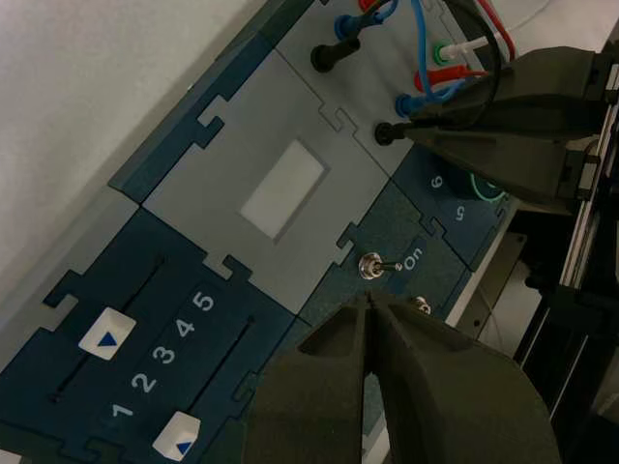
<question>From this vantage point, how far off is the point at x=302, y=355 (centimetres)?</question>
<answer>~8.8 centimetres</answer>
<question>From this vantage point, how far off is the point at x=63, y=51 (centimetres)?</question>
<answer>~19.1 centimetres</answer>
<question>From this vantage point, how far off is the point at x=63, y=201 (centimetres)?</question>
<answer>~19.6 centimetres</answer>
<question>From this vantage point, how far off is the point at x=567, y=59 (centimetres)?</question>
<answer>~15.1 centimetres</answer>
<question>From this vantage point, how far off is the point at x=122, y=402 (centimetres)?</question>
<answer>~19.2 centimetres</answer>
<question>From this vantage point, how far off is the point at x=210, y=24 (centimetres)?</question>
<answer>~21.7 centimetres</answer>
